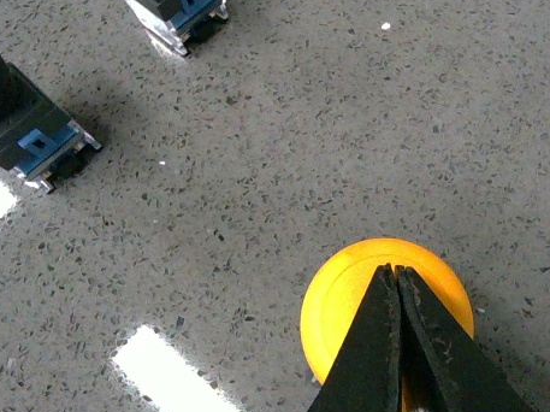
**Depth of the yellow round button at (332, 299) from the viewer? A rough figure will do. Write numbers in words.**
Eleven centimetres

